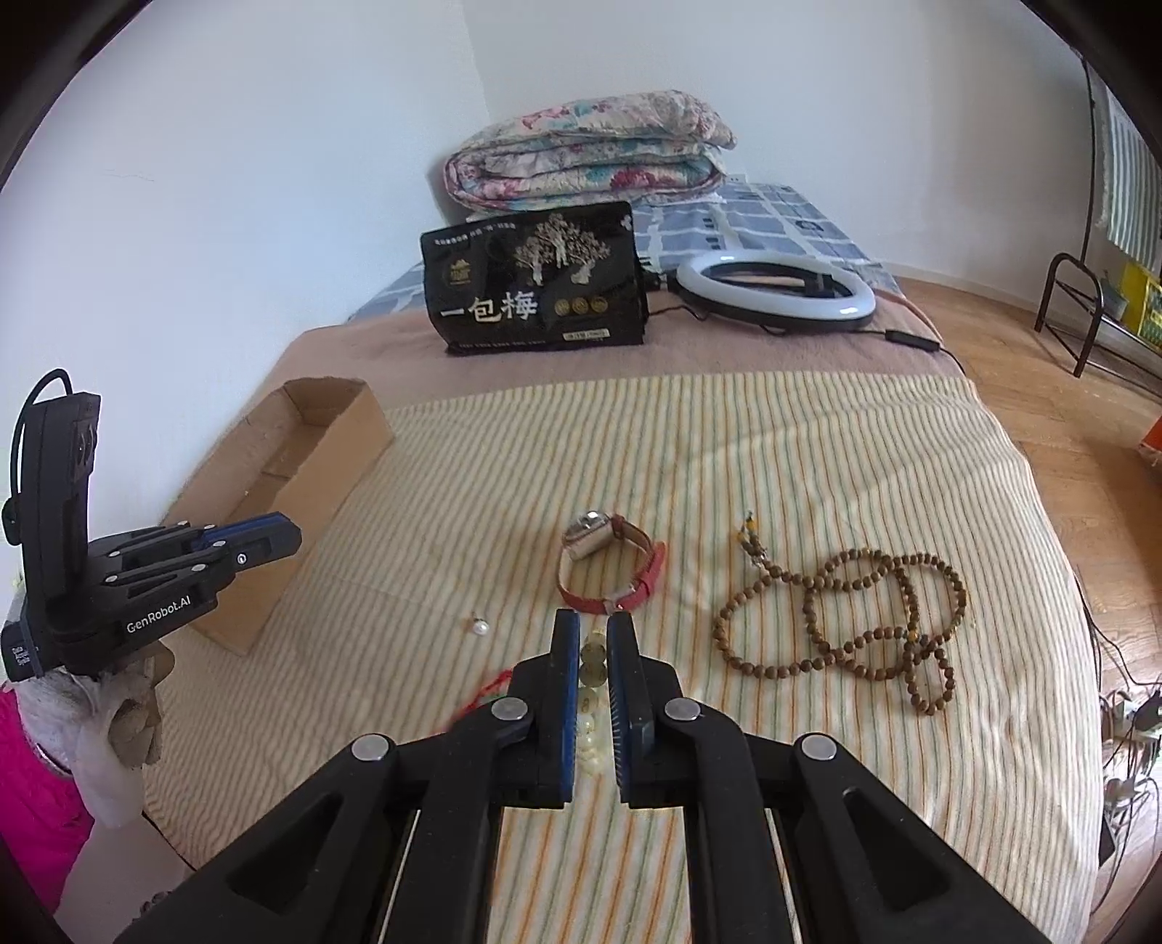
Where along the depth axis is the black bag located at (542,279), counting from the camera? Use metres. Roughly 0.411 m
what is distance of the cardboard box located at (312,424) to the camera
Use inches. Roughly 17.0 in
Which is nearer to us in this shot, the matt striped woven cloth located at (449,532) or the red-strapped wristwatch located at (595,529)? The red-strapped wristwatch
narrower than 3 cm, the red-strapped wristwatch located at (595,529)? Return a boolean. False
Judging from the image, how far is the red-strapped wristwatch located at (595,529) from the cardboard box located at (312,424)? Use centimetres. Roughly 37.2 cm
